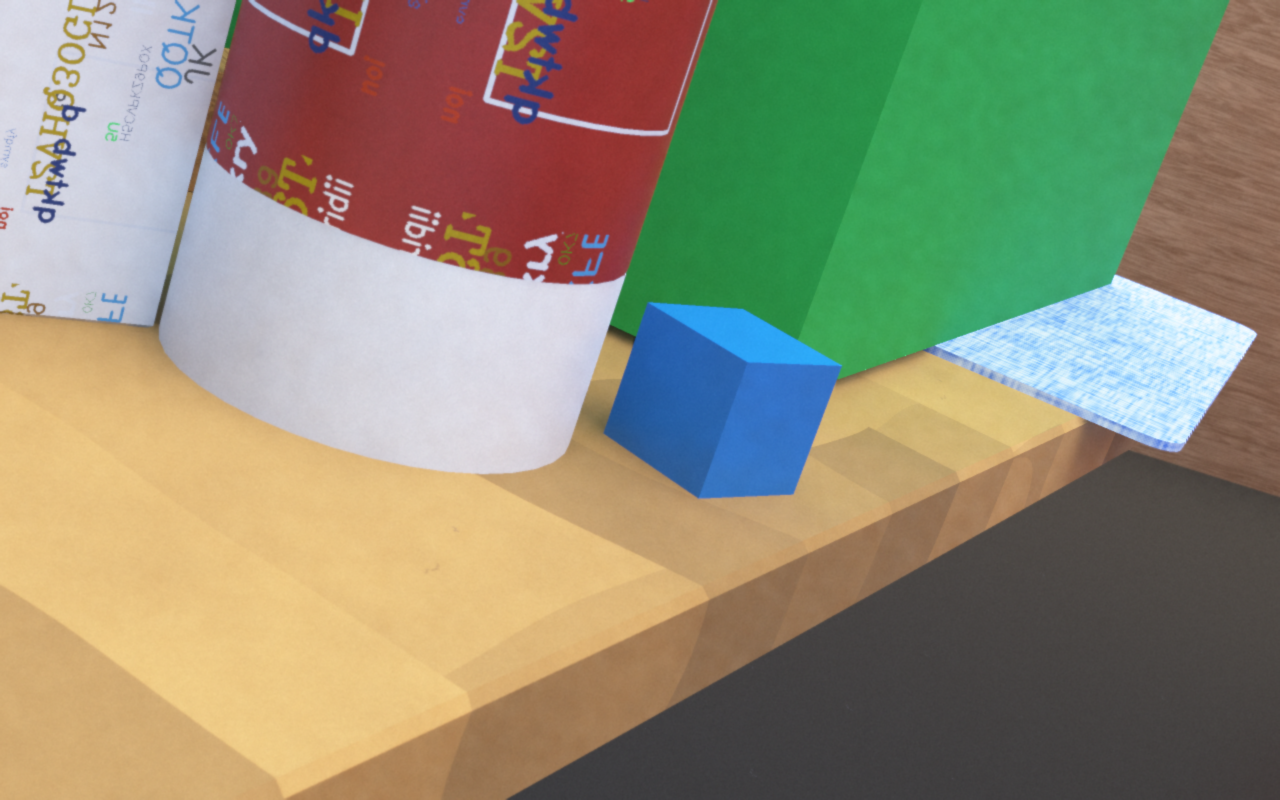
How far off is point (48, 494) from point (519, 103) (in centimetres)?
10.5

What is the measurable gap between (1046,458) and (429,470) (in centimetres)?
24.9

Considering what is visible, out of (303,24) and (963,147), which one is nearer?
(303,24)

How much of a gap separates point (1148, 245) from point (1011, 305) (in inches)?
143.64

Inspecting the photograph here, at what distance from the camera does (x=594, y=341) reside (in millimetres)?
362

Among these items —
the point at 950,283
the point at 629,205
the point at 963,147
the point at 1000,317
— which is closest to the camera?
the point at 629,205

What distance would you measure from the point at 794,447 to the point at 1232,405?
13.441 ft

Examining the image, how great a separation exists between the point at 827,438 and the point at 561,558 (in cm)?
14.0

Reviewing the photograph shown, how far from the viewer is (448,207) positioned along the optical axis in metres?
0.324

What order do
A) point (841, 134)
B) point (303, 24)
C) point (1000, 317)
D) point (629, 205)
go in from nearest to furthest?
point (303, 24) → point (629, 205) → point (841, 134) → point (1000, 317)

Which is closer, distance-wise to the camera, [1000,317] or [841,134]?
[841,134]

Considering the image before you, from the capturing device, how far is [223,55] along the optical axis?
1.584 feet

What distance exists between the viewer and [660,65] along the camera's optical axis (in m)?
0.335

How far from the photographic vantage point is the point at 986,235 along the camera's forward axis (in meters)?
0.571

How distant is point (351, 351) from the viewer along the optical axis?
1.090ft

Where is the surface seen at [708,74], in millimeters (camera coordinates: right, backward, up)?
(17, -449, 81)

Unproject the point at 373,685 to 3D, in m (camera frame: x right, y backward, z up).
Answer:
(-0.038, -0.258, -0.041)

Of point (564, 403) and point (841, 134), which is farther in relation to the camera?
point (841, 134)

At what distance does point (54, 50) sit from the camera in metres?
0.331

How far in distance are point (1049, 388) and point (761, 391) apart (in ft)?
0.719

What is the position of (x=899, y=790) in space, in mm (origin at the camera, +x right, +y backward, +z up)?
(320, -2235, -482)

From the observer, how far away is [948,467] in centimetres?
45.8

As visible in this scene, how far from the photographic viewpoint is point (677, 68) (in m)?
0.341
